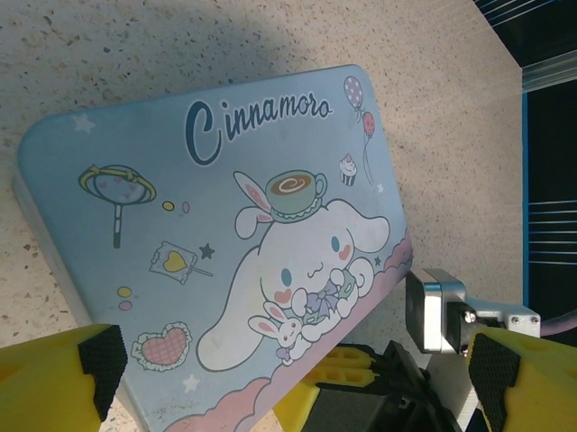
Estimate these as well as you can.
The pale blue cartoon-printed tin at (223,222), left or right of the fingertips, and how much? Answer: 2.7 cm to the left.
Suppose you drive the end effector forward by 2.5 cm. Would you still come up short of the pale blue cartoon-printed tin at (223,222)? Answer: Yes.
